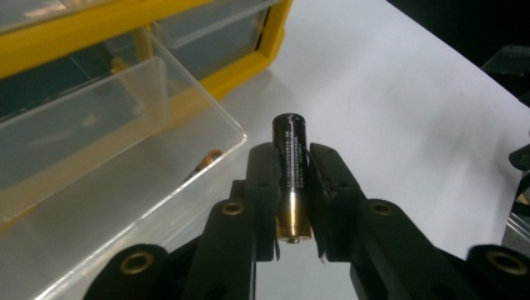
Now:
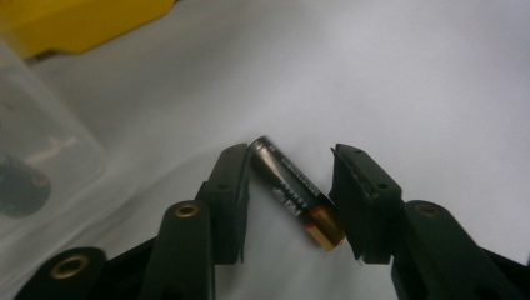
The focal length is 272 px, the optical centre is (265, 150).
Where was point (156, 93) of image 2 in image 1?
[220, 148]
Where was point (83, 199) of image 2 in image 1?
[195, 203]
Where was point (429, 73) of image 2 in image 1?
[358, 134]
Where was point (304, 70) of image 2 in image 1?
hidden
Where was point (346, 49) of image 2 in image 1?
[315, 120]
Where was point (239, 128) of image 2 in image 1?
hidden
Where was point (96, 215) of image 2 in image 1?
[203, 210]
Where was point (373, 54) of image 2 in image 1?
[328, 123]
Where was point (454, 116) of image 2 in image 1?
[369, 158]
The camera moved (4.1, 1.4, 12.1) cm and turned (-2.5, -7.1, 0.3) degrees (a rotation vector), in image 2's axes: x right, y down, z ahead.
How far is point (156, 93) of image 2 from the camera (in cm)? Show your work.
Match in image 1: (220, 148)
Lens distortion: small
Without the rotation = (220, 148) rotated by (2.5, 7.1, -0.3) degrees = (254, 136)
Shift in x = 254 - 156 = 98 px
Pixels from centre = 254 - 265 = -11 px
Depth = (focal length * move right - pixels from centre * move ahead) / shift = (272 * 4.1 - (-11) * 12.1) / 98 = (1115.2 - (-133.1)) / 98 = 1248.3 / 98 = 12.7 cm
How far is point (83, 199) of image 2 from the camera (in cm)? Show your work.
Match in image 1: (195, 203)
Lens distortion: small
Without the rotation = (195, 203) rotated by (2.5, 7.1, -0.3) degrees = (231, 190)
Shift in x = 231 - 83 = 148 px
Pixels from centre = 231 - 265 = -34 px
Depth = (focal length * move right - pixels from centre * move ahead) / shift = (272 * 4.1 - (-34) * 12.1) / 148 = (1115.2 - (-411.4)) / 148 = 1526.6 / 148 = 10.3 cm
